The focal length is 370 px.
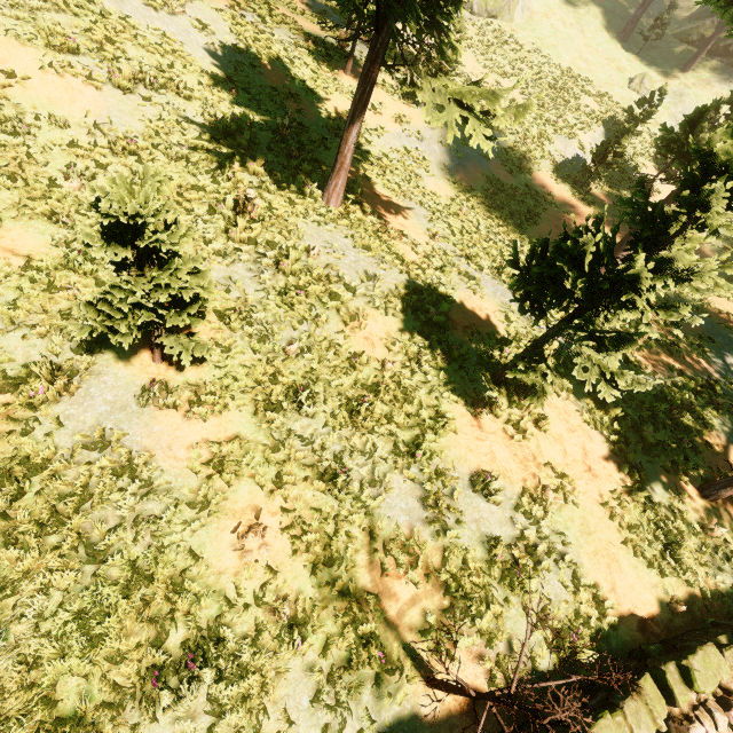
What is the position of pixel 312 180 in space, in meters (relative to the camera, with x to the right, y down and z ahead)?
(-1.77, -6.04, 11.90)

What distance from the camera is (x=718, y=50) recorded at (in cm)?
3362

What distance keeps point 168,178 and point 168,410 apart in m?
6.58

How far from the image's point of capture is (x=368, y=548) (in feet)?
20.5

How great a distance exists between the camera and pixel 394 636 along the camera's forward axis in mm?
5660

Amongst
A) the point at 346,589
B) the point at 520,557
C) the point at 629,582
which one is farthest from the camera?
the point at 629,582

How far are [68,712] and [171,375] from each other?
4.57m

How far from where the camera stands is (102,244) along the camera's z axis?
454cm

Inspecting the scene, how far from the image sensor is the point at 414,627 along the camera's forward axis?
19.0ft

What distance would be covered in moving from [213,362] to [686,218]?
8.33m

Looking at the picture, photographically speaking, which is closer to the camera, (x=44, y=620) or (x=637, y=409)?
(x=44, y=620)

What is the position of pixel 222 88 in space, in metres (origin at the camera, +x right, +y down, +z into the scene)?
(-4.76, -9.21, 12.15)

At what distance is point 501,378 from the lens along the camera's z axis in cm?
905

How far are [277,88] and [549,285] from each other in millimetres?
13330

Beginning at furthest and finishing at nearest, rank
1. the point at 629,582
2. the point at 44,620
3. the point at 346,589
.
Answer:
the point at 629,582
the point at 346,589
the point at 44,620

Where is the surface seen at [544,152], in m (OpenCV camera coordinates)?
(11.21, -13.45, 23.08)

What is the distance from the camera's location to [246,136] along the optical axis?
11227 millimetres

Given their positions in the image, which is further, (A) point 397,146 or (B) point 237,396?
(A) point 397,146

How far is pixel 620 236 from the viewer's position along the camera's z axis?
2066 centimetres

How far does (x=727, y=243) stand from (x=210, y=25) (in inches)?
1163

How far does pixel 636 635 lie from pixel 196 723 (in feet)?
23.9

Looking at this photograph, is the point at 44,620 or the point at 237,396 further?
the point at 237,396

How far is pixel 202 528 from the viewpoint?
5.58m
